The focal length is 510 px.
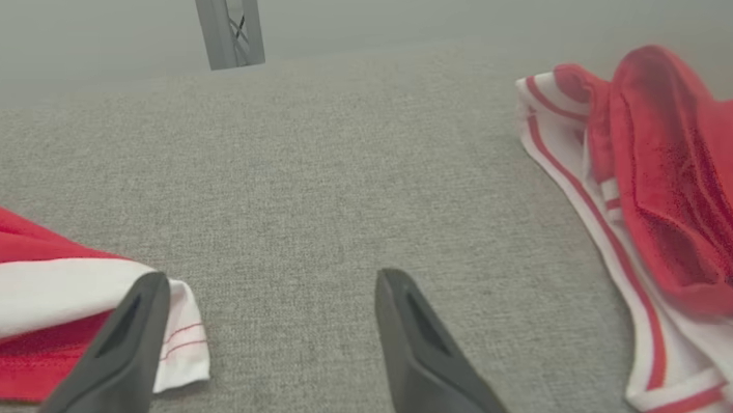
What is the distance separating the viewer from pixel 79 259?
148 millimetres

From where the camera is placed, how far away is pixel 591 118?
203mm

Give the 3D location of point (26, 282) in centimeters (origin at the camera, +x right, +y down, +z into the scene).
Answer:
(-10.3, 2.4, 13.9)

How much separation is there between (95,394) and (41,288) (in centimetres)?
8.7

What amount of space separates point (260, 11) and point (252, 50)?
48mm

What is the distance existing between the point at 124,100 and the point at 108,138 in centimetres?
5.1

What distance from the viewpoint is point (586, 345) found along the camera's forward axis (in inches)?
6.14

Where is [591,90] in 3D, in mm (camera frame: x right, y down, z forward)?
(80, -42, 204)

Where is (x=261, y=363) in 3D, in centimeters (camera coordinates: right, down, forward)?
(-3.1, 4.7, 14.9)

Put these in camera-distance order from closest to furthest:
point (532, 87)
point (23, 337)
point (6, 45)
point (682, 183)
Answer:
point (23, 337) < point (682, 183) < point (532, 87) < point (6, 45)

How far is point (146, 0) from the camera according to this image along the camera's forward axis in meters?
0.54

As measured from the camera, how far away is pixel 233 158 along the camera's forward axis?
0.24m

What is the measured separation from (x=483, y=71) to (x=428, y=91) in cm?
4.2

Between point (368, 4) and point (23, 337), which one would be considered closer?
point (23, 337)

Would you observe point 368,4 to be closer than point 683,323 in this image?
No

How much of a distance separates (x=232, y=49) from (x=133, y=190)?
17.04 inches

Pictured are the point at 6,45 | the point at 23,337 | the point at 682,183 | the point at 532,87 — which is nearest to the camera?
the point at 23,337

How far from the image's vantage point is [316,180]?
0.22 metres

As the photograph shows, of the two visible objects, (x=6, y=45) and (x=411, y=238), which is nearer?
(x=411, y=238)

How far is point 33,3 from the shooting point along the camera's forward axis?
0.52m

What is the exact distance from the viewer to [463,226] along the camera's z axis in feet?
0.64

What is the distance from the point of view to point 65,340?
0.14m

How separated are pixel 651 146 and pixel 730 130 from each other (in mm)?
24
